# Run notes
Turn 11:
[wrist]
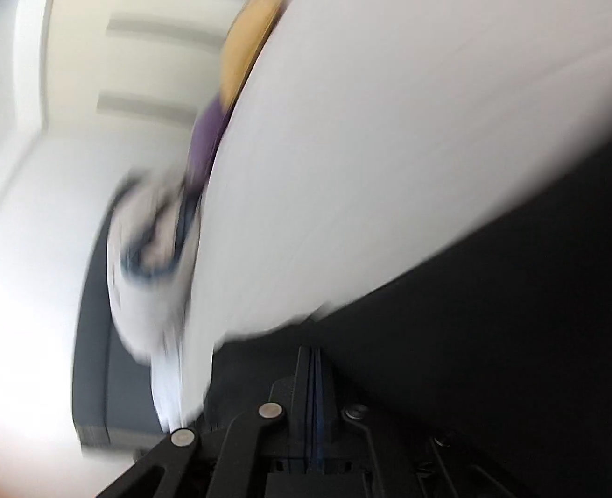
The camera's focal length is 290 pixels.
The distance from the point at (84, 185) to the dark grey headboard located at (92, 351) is 1.40 metres.
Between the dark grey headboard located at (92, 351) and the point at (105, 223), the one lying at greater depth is the point at (105, 223).
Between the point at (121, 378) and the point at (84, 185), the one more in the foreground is the point at (121, 378).
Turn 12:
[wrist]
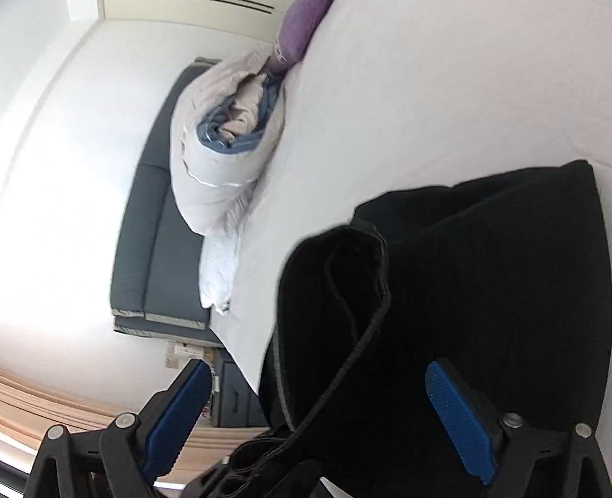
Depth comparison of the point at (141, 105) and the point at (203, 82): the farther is the point at (141, 105).
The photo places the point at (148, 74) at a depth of 1.70 metres.
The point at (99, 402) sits 1.23 metres from the camera.
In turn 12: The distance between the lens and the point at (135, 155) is 1.60 metres.
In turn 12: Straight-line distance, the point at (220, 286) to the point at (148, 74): 1.87 metres.
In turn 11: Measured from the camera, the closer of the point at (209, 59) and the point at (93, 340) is the point at (93, 340).
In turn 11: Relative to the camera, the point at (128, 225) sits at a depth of 0.89 metres.
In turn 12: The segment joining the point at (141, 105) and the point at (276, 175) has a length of 1.68 metres.
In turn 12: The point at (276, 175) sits 0.75 metres from the camera.
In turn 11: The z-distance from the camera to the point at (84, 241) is 1.60 metres.
